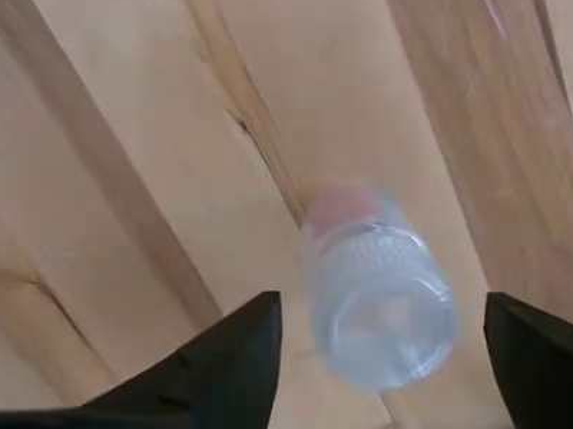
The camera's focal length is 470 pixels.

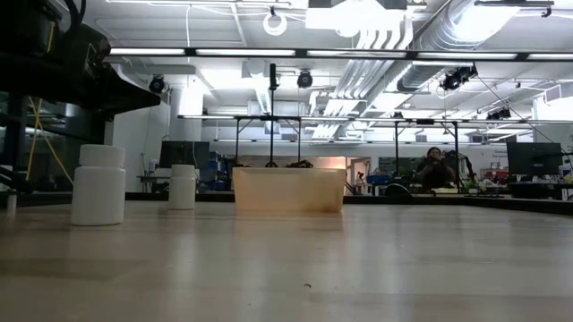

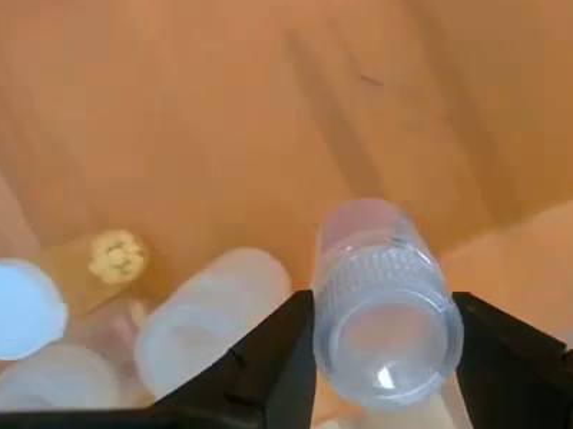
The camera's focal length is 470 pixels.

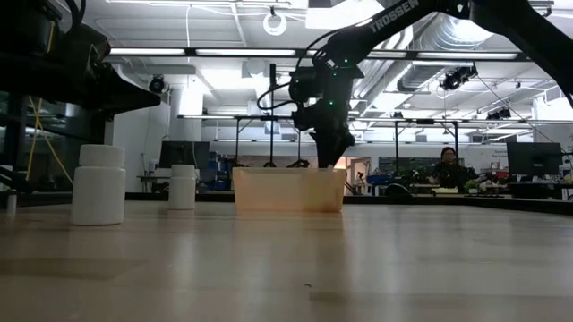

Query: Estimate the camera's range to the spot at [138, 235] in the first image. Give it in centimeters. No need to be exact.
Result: 16 cm.
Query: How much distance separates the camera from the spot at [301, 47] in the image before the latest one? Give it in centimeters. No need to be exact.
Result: 17 cm.
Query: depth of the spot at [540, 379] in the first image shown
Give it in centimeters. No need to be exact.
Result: 7 cm.
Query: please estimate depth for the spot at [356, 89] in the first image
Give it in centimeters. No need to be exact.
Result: 14 cm.
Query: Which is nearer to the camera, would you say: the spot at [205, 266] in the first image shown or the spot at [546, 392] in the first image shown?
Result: The spot at [546, 392] in the first image shown.
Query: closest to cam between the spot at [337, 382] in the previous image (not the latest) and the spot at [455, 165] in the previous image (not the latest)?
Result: The spot at [337, 382] in the previous image (not the latest).
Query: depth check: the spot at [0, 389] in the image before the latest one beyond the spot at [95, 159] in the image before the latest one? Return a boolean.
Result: False
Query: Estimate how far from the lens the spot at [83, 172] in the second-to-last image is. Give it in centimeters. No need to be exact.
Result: 19 cm.
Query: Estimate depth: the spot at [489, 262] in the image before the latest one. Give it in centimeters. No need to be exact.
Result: 16 cm.
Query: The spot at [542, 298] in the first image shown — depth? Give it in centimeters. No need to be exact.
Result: 16 cm.
